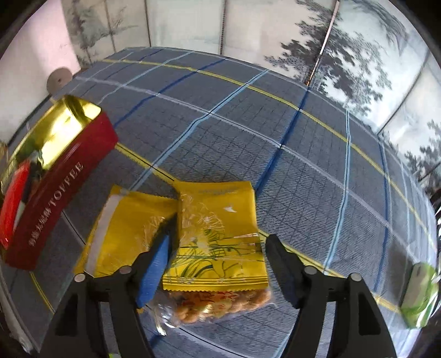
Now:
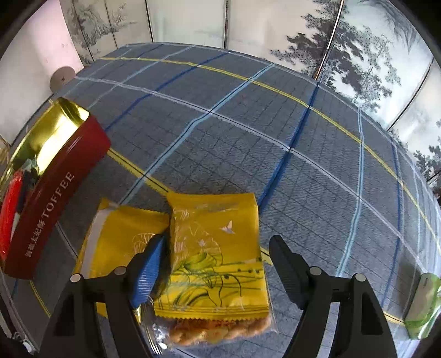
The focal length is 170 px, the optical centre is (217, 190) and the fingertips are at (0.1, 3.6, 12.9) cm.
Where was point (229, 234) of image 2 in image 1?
[230, 213]
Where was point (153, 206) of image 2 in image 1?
[160, 193]
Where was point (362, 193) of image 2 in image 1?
[349, 185]
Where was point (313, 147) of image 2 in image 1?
[302, 144]
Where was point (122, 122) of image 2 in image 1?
[128, 120]
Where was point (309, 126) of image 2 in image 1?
[299, 127]
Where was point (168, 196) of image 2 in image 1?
[175, 184]
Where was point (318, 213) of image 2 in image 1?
[307, 200]
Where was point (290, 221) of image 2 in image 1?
[282, 206]
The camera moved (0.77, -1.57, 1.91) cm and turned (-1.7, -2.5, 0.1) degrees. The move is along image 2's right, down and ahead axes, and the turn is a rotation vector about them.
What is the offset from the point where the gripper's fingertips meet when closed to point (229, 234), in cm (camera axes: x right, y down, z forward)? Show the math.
Same point in image 1: (230, 213)
Lens distortion: small
With the camera's turn undone = (230, 213) rotated by (1.7, 2.5, -0.1) degrees = (237, 208)
Shift in y = 208 - 234 = -26 px
Pixels from centre = 208 - 190 = 18 px
Depth = (focal length × move down - pixels from centre × move ahead) / shift = (170 × (-1.57) - 18 × 1.91) / (-26) = (-266.9 - 34.38) / (-26) = -301.28 / (-26) = 11.6 cm
Right of the camera = (x - centre x) × depth / focal length = (229 - 217) × 11.6 / 170 = 0.8 cm
Down from the camera = (y - centre y) × depth / focal length = (234 - 190) × 11.6 / 170 = 3.0 cm
From the fingertips = (right, down, depth) - fingertips = (0.8, 3.0, 11.6) - (0.1, 3.6, 12.9) = (0.7, -0.6, -1.3) cm
Would closing now pinch that exact spot? yes
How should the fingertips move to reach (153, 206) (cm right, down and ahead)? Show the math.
Same point in image 1: (160, 193)
Lens distortion: small
With the camera's turn undone = (160, 193) rotated by (1.7, 2.5, -0.1) degrees = (168, 188)
Shift in y = 188 - 206 = -18 px
Pixels from centre = 188 - 190 = -2 px
Depth = (focal length × move down - pixels from centre × move ahead) / shift = (170 × (-1.57) - (-2) × 1.91) / (-18) = (-266.9 - (-3.82)) / (-18) = -263.08 / (-18) = 14.6 cm
Right of the camera ≈ -5.8 cm
Down from the camera ≈ 1.4 cm
From the fingertips = (right, down, depth) - fingertips = (-5.8, 1.4, 14.6) - (0.1, 3.6, 12.9) = (-5.9, -2.2, 1.7) cm
Would closing now pinch that exact spot? no
